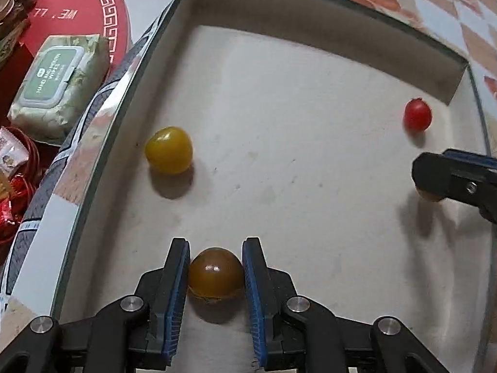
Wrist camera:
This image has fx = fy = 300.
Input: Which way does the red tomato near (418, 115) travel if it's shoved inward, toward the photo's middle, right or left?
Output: Left.
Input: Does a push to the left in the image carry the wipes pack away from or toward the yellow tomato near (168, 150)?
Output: Away from.
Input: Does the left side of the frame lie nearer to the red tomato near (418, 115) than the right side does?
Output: No.
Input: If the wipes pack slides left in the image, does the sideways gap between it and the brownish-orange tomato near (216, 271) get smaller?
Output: No.
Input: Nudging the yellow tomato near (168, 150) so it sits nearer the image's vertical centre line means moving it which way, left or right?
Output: Right.
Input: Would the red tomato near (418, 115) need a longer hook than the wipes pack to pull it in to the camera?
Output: No.
